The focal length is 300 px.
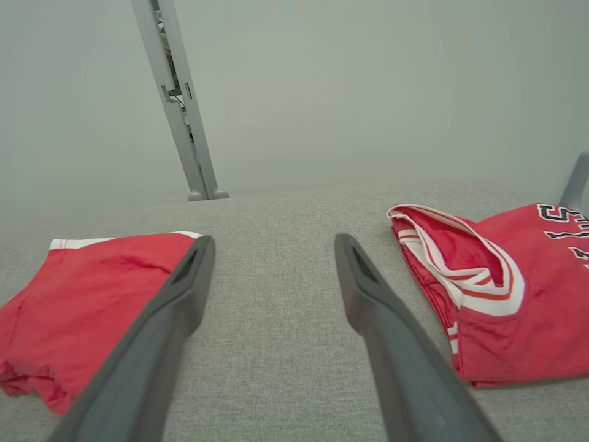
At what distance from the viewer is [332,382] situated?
0.215 m

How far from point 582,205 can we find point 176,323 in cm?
114.3

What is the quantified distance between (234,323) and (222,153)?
560 millimetres

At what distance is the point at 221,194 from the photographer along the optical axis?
796 millimetres

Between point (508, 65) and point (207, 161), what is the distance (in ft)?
2.323

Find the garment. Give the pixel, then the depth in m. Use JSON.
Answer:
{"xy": [80, 307], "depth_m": 0.221}

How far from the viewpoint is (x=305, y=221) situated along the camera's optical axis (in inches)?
15.20

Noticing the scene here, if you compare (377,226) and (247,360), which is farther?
(377,226)

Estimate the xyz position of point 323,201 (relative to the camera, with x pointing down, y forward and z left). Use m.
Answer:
(-0.027, 0.432, -0.040)

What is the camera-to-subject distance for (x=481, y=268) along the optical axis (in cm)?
24.3

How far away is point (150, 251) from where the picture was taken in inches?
10.51

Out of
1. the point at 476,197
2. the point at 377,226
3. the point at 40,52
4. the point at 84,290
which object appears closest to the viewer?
the point at 84,290

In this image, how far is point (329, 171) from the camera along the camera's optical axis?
0.779m

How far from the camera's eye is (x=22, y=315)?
0.218 meters

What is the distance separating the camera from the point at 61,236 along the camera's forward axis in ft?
1.315

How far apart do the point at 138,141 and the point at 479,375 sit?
0.772 m

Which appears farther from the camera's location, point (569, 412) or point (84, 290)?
point (84, 290)

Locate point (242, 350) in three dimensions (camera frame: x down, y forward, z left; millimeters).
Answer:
(102, 236, 41)
